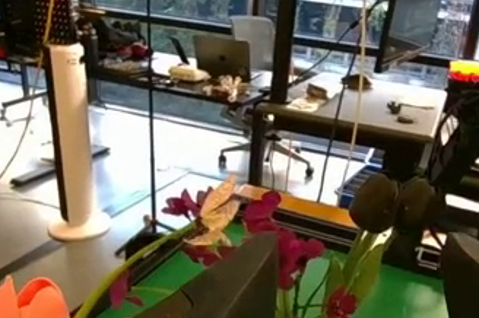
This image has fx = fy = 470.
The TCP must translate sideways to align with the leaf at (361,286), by 0.028 m right.
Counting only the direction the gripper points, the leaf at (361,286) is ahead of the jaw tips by 0.227 m.
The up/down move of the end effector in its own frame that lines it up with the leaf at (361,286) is 0.152 m down.
